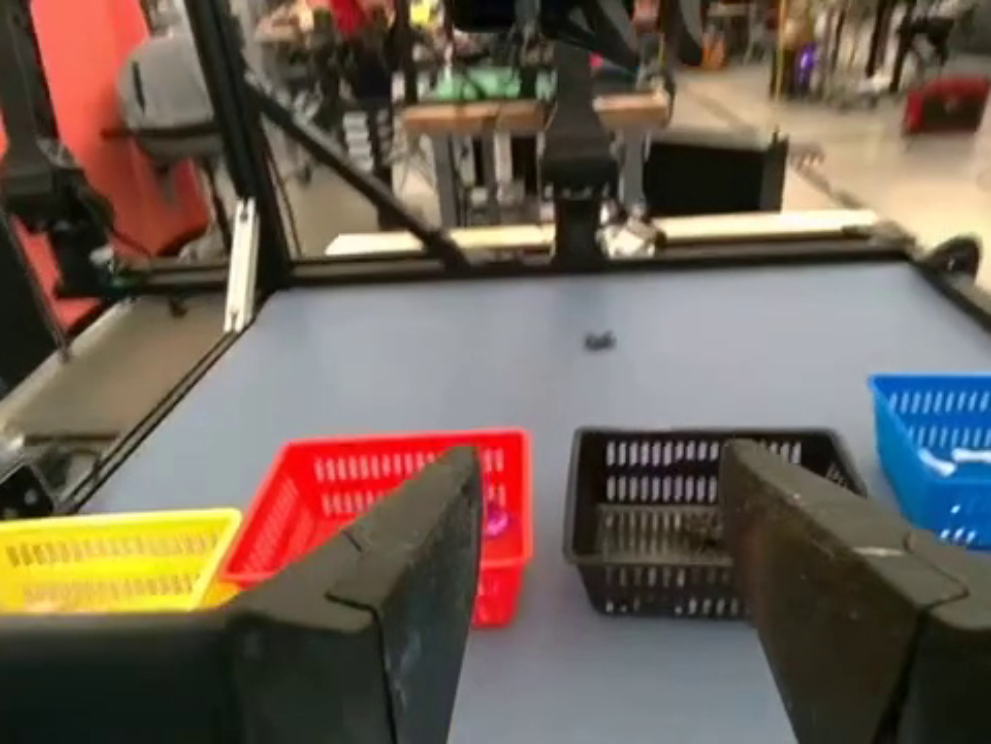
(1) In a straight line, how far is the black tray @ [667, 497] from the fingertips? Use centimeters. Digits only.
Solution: 32.2
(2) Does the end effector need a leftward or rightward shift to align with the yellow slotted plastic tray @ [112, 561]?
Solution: left
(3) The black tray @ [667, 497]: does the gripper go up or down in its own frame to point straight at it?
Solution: down
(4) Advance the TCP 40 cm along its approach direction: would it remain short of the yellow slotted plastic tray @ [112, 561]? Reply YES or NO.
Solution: NO
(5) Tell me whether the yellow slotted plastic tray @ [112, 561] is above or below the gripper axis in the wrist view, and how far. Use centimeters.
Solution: 16.8 down
